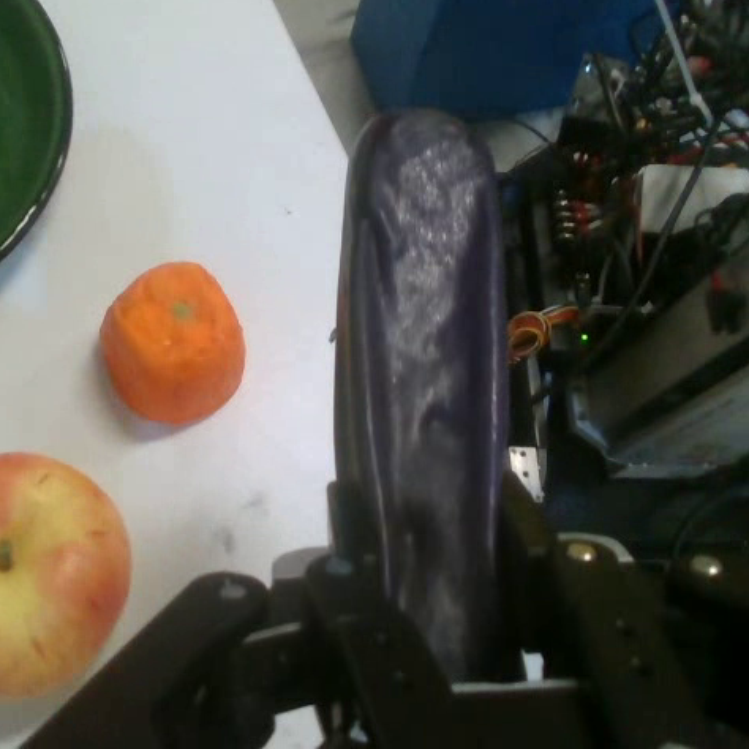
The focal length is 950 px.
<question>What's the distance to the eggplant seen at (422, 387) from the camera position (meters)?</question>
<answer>0.170 m</answer>
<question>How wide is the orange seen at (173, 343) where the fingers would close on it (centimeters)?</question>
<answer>5.9 cm</answer>
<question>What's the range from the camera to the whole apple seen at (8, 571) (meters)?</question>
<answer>0.314 m</answer>
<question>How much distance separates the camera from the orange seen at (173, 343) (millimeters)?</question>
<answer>376 mm</answer>
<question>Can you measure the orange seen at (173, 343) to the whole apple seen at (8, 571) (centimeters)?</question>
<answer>11.0 cm</answer>
